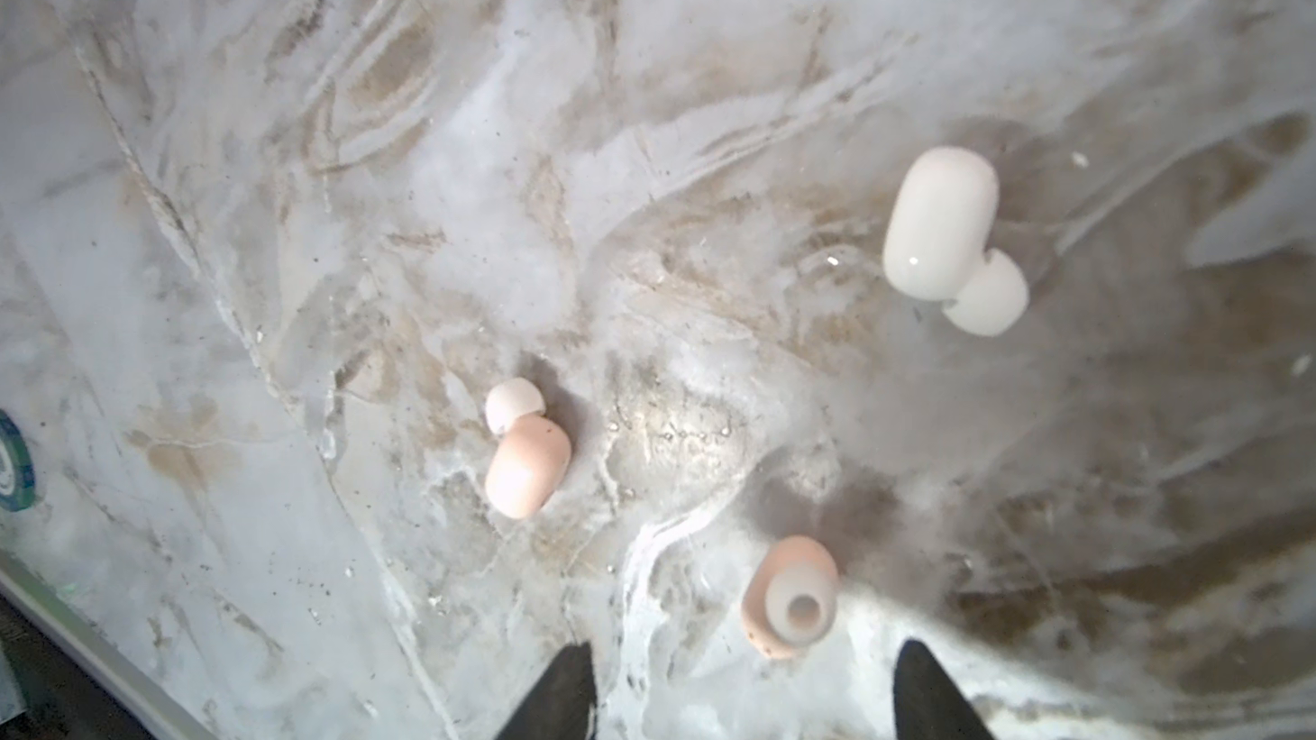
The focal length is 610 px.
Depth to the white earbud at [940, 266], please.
Roughly 3.5 in.

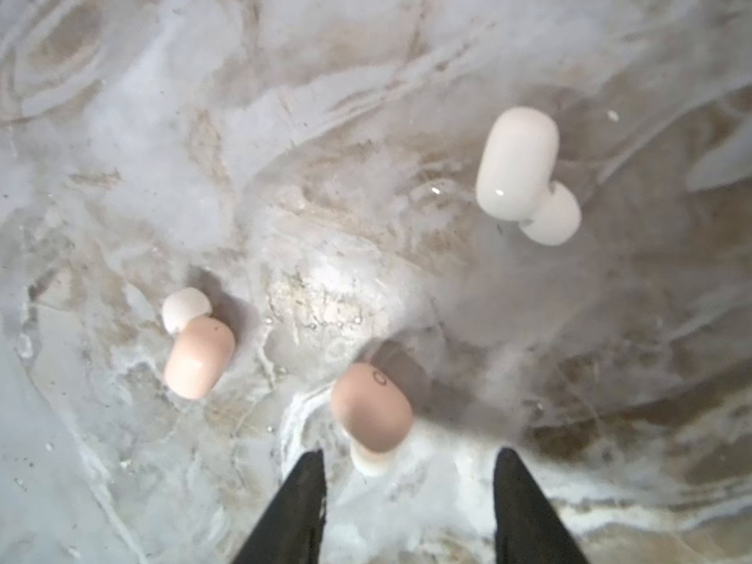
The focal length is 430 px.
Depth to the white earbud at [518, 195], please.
Roughly 3.3 in.

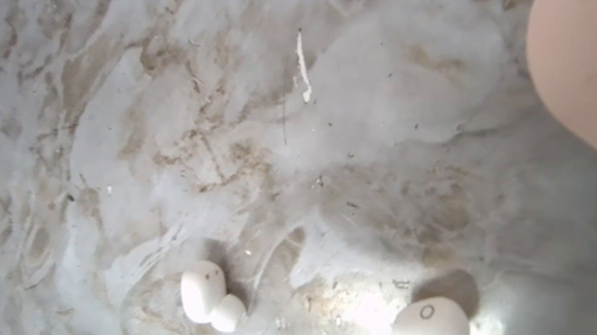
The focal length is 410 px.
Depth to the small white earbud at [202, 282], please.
Roughly 5.8 in.

